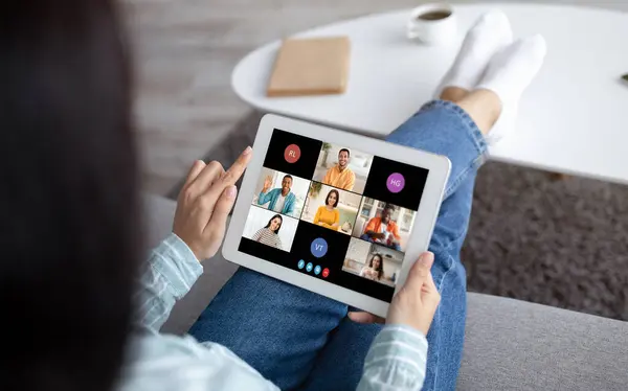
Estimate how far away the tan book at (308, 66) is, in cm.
119.2
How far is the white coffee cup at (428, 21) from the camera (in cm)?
120.3
